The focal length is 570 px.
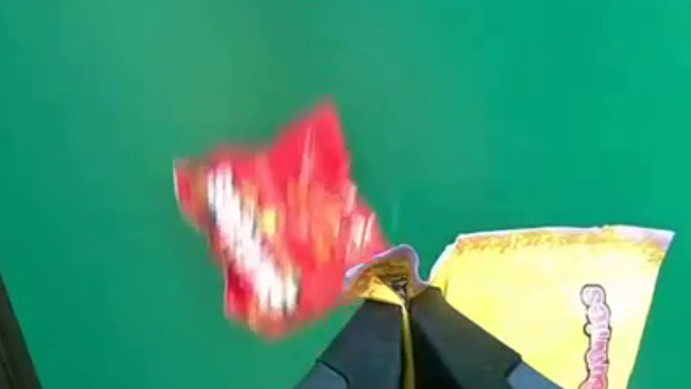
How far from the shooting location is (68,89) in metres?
0.245

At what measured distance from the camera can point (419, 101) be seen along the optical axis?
0.231m

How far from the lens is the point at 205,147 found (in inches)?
9.37

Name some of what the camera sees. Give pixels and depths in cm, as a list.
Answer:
- yellow packet [554, 320]: 11.2 cm
- mat [306, 18]: 23.6 cm

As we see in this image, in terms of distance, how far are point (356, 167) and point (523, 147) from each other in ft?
0.219

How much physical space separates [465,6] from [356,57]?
0.157 ft

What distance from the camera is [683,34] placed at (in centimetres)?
22.2

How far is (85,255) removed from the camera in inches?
9.52

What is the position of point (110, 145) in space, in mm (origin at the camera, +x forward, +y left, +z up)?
(242, 98, 20)

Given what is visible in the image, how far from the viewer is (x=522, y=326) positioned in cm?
11.0

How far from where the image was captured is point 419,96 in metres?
0.231

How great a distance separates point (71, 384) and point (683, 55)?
28.2 centimetres

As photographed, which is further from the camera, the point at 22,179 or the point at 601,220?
the point at 22,179

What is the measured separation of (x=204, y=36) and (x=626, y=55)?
0.556ft

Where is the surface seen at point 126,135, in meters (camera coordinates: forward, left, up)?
(0.242, 0.091, 0.025)

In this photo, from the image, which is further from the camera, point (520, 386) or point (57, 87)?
point (57, 87)

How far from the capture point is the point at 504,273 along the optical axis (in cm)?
11.0

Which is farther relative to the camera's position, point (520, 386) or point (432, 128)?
point (432, 128)
